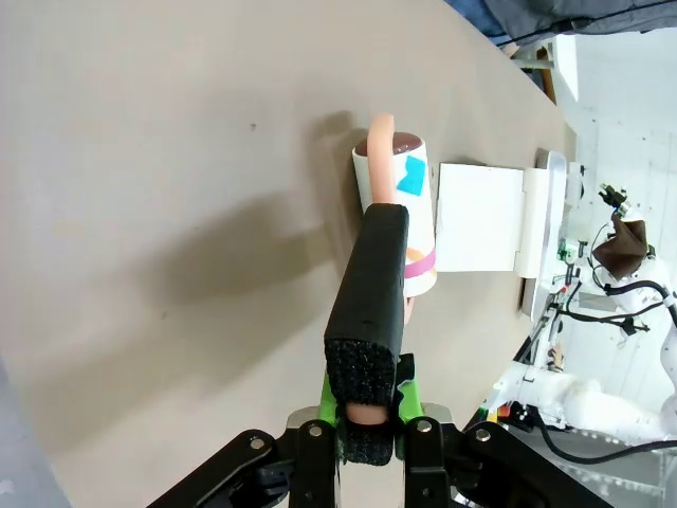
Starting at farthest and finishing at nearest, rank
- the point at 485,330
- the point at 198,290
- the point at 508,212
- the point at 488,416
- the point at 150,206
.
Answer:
the point at 488,416 → the point at 485,330 → the point at 508,212 → the point at 198,290 → the point at 150,206

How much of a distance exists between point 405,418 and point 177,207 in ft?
0.404

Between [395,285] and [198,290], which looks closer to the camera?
[395,285]

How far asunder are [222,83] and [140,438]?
0.566 feet

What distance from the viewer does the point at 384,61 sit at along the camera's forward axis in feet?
0.807

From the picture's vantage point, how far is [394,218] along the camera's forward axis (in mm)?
154

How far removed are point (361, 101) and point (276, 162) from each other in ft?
0.271

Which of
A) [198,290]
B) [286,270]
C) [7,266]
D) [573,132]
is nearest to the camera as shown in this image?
[7,266]

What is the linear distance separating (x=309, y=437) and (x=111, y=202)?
0.113 m

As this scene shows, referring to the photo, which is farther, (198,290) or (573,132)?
(573,132)

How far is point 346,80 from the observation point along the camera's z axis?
0.220m

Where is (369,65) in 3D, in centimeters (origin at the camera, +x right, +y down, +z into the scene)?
(2.1, -13.0, 23.5)

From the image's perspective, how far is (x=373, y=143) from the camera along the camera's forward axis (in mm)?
187

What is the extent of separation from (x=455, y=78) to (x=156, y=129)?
299 millimetres

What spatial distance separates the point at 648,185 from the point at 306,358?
12.111 ft

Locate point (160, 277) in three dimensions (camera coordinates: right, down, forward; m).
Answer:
(-0.077, 0.008, 0.154)

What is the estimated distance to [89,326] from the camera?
0.131m

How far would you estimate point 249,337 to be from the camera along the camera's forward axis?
19.9 cm

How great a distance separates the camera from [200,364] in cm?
17.7

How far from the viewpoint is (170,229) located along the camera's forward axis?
15.4 centimetres

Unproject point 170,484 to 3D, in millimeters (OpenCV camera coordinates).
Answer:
(-91, 122, 170)

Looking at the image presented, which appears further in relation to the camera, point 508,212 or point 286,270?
point 508,212

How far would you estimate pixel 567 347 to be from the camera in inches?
131.38
